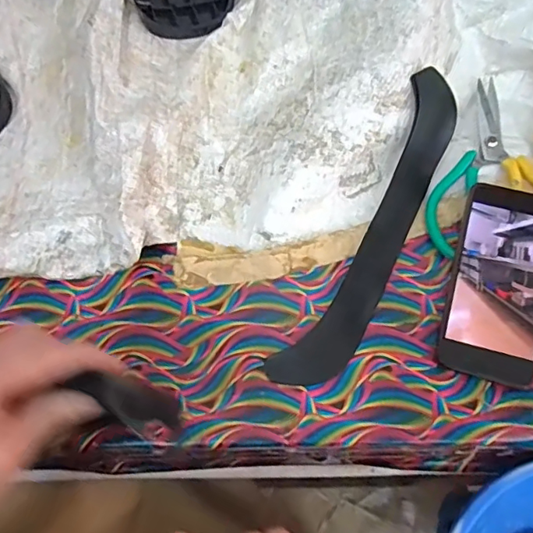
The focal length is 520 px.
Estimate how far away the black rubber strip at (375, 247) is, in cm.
43.0
